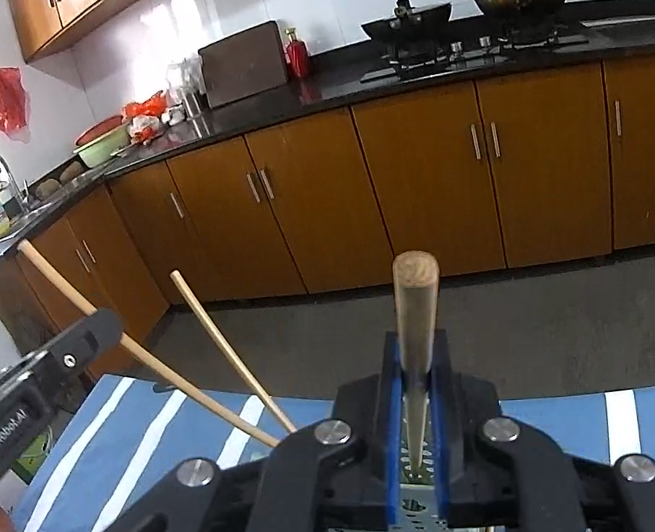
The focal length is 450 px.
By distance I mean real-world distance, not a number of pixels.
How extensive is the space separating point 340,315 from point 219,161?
71.4 cm

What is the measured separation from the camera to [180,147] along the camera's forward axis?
153.4 cm

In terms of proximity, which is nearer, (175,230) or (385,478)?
(385,478)

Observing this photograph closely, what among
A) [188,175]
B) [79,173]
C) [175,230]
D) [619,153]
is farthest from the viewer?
[79,173]

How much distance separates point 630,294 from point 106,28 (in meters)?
2.712

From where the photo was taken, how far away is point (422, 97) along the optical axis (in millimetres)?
1195

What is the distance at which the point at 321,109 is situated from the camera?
130.9 cm

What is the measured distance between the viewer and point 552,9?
3.647ft

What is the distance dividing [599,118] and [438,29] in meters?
0.603

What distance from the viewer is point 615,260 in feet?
4.354

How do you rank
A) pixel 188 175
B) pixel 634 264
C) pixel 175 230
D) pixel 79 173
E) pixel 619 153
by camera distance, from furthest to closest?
pixel 79 173 > pixel 175 230 > pixel 188 175 > pixel 634 264 > pixel 619 153

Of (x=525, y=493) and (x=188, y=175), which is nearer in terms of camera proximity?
(x=525, y=493)

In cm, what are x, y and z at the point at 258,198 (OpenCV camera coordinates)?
(-24.8, -23.4, 155.9)

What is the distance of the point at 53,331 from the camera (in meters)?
1.472

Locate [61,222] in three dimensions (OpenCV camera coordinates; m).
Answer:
(-1.069, -0.147, 1.526)

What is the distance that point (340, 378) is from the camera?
1.398 m

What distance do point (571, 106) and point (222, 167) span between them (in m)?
1.165

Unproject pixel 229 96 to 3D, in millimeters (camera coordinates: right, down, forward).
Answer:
(-472, -755, 1892)

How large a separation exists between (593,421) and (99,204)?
1.882 m

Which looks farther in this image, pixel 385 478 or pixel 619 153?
pixel 619 153

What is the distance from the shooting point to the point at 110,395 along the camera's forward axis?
62.2 cm

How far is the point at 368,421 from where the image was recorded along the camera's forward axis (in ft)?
0.285

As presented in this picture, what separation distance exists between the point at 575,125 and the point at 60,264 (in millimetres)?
1858
